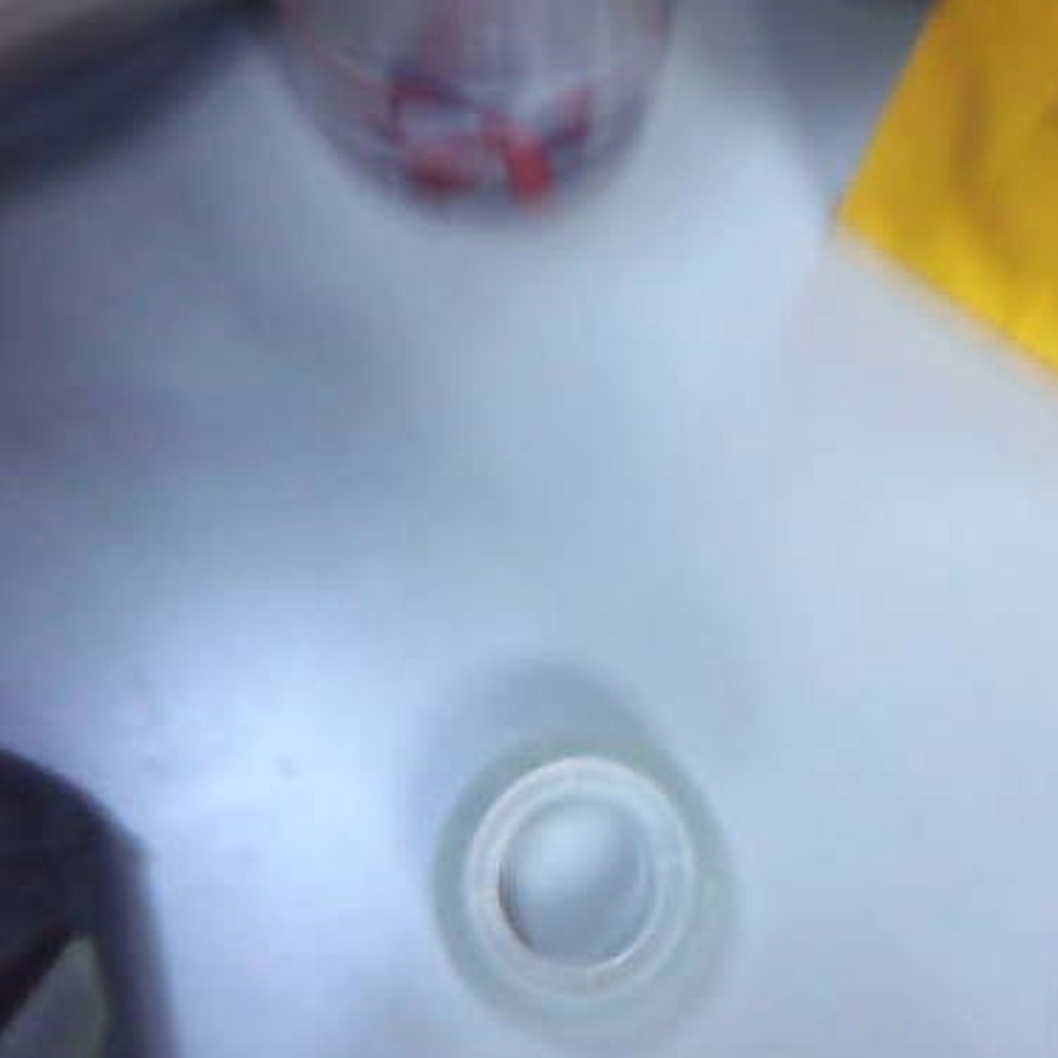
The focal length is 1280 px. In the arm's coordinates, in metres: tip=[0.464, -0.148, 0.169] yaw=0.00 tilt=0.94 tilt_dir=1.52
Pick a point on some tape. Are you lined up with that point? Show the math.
Tape: pixel (585, 889)
Spot straight below the gripper: (580, 994)
Gap right in the image ≈ 0.000 m
Gap up in the image ≈ 0.017 m
Image right, in the arm's axes = (cos(yaw), sin(yaw)) = (cos(0.00), sin(0.00)) = (1.000, 0.000)
Image up, in the arm's axes = (-sin(yaw), cos(yaw)) = (0.000, 1.000)
Move = gap right × image right + gap up × image up = 0.000 × (1.000, 0.000) + 0.017 × (0.000, 1.000) = (0.000, 0.017) m
Target = tip + move = (0.464, -0.148) + (0.000, 0.017) = (0.464, -0.131) m
Distance to move = √(0.000² + 0.017²) = 0.017 m
Lined up (within 0.02 m)? 0.017 < 0.02, so yes
